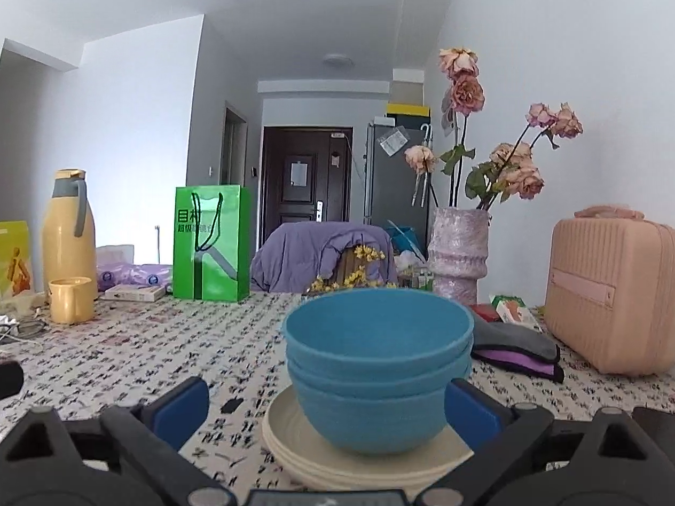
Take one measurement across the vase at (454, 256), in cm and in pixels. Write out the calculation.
True size ≈ 12.2 cm
Edge pixels: (429, 255), (486, 258)
Apparent size = √((486 - 429)² + (258 - 255)²) = 57 px
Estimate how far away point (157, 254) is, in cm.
304.4
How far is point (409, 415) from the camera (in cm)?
24.9
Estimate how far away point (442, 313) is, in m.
0.325
